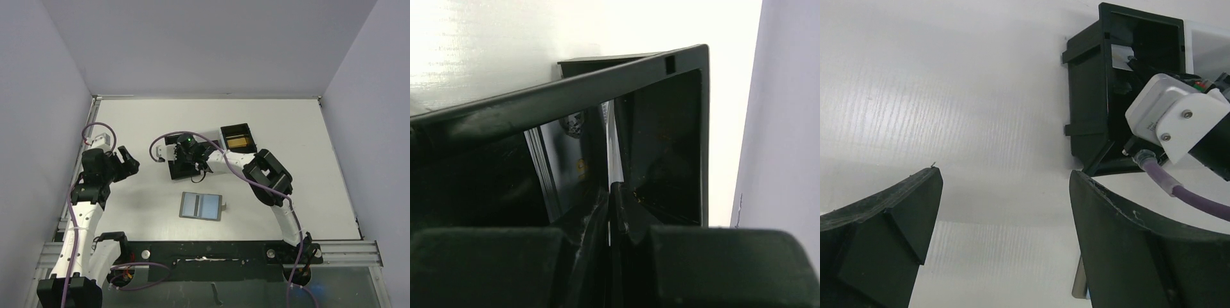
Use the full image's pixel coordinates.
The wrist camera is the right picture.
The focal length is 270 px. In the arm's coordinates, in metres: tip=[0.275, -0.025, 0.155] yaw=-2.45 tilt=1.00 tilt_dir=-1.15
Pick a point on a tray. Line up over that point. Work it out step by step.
Tray: pixel (1091, 77)
Spot straight below the gripper: (955, 164)
Offset right in the image ≈ 0.135 m
Offset up in the image ≈ 0.096 m
Image right, in the arm's axes = (cos(yaw), sin(yaw)) = (cos(-2.45), sin(-2.45)) = (-0.770, -0.638)
Image up, in the arm's axes = (-sin(yaw), cos(yaw)) = (0.638, -0.770)
Move = offset right · image right + offset up · image up = 0.135 · (-0.770, -0.638) + 0.096 · (0.638, -0.770) = (-0.043, -0.160) m
Target = tip + move = (0.275, -0.025) + (-0.043, -0.160) = (0.232, -0.185) m
Distance to move = √((-0.043)² + (-0.160)²) = 0.166 m
Already lined up (within 0.02 m)? 0.166 ≥ 0.02, so no
